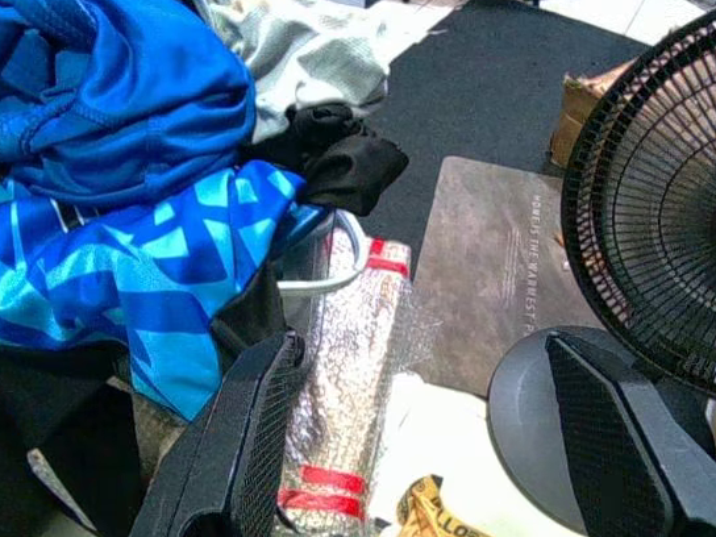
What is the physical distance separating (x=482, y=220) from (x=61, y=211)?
906 millimetres

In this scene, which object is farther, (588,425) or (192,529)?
(588,425)

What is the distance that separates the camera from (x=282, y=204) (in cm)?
31.4

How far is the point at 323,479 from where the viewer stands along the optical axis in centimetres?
54.7

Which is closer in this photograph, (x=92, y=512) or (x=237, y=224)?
(x=237, y=224)

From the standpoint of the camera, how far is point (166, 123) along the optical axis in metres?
0.307

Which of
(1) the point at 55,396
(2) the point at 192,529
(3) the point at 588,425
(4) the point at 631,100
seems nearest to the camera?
(2) the point at 192,529

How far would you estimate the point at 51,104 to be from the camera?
1.015ft

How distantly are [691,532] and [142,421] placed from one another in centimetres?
47.0

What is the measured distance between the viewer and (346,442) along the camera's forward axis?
1.880ft

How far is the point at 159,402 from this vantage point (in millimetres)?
309

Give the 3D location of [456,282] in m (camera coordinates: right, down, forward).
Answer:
(0.184, 0.027, 1.006)

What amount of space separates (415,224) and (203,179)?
0.804m

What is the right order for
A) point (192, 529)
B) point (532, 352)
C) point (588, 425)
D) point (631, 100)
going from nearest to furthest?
1. point (192, 529)
2. point (588, 425)
3. point (631, 100)
4. point (532, 352)

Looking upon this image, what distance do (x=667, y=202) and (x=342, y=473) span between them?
409mm

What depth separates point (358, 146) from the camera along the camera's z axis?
36.3 centimetres

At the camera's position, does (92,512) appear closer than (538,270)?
Yes

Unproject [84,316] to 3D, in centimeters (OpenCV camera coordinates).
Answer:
(-15.2, 2.7, 30.0)

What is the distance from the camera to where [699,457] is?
71mm

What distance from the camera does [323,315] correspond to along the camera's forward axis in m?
0.666

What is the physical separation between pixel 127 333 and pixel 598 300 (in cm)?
45.0

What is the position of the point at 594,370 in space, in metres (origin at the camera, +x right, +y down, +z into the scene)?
(0.040, 0.017, 0.089)

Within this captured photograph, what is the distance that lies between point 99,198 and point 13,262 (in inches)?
2.33
